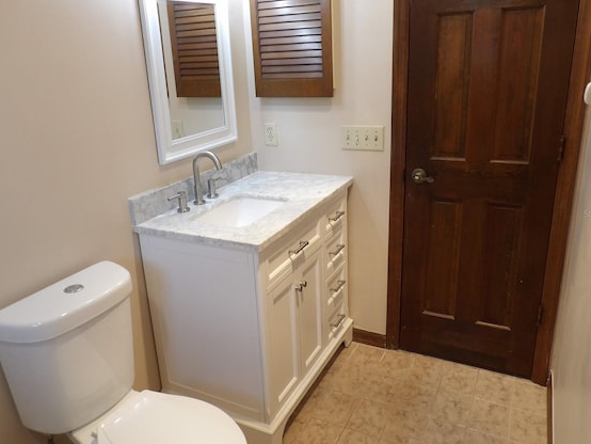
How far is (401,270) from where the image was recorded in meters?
2.32

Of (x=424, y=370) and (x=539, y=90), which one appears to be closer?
(x=539, y=90)

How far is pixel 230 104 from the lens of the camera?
222 centimetres

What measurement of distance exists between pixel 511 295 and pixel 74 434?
1.80 metres

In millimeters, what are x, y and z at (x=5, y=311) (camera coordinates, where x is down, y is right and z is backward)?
(248, -806, -1309)

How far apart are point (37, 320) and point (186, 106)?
3.45 feet

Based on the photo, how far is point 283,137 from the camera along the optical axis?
2363 millimetres

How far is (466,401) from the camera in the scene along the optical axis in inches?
83.6

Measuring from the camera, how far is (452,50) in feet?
6.32

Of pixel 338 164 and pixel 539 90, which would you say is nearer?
pixel 539 90

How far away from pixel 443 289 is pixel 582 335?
2.91 ft

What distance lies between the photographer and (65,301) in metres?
1.35

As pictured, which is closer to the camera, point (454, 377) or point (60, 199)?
point (60, 199)

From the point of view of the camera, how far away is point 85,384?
1.41m

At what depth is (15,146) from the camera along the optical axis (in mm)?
1334

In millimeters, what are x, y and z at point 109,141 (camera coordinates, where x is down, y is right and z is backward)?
(-279, -645, -1629)

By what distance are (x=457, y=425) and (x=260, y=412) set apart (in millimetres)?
822

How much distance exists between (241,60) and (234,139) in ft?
1.25

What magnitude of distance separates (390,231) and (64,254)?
142 cm

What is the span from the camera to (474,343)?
2.29 meters

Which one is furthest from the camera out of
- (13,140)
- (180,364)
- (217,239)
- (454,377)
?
(454,377)

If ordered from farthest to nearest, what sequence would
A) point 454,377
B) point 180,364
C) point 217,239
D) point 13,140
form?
1. point 454,377
2. point 180,364
3. point 217,239
4. point 13,140

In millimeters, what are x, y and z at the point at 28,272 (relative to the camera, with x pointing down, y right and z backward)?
(152, -803, -1412)
